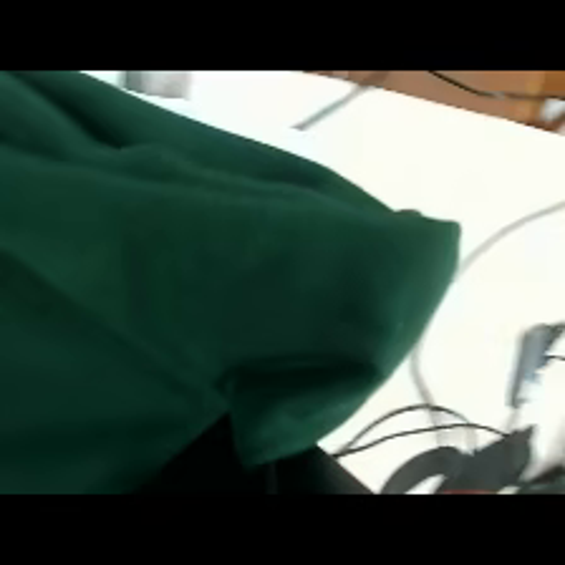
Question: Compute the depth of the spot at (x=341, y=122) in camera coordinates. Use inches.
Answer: About 17.1in.

